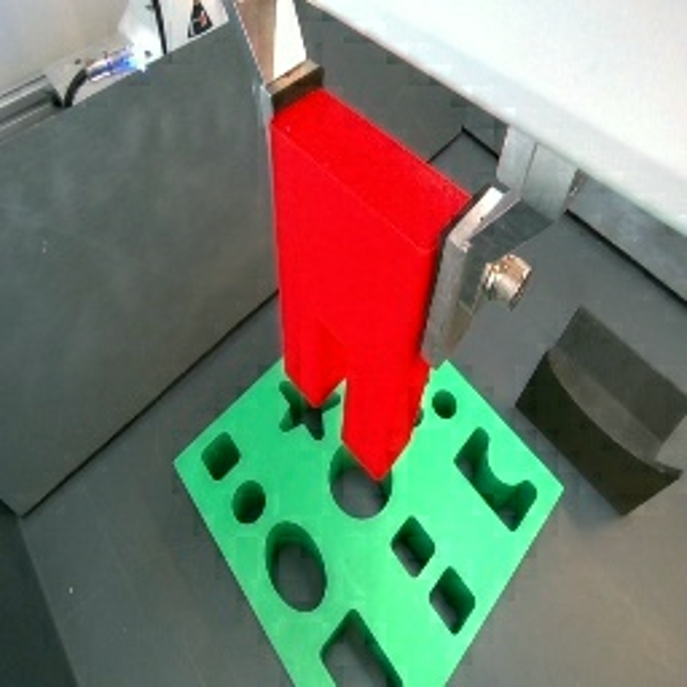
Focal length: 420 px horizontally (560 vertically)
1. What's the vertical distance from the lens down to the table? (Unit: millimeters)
It's 382 millimetres up.
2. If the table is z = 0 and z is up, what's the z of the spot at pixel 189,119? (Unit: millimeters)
Its height is 133 millimetres.
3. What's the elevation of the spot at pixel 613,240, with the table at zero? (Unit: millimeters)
Its height is 0 millimetres.
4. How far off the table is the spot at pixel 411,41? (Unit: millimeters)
It's 340 millimetres up.
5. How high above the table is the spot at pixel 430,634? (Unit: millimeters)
It's 50 millimetres up.
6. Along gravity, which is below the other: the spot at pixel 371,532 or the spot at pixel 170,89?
The spot at pixel 371,532 is lower.
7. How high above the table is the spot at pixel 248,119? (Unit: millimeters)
Its height is 115 millimetres.
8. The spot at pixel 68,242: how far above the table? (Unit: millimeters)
It's 113 millimetres up.
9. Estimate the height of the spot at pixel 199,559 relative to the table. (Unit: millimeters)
It's 0 millimetres up.
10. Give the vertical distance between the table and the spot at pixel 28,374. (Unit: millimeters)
It's 71 millimetres up.
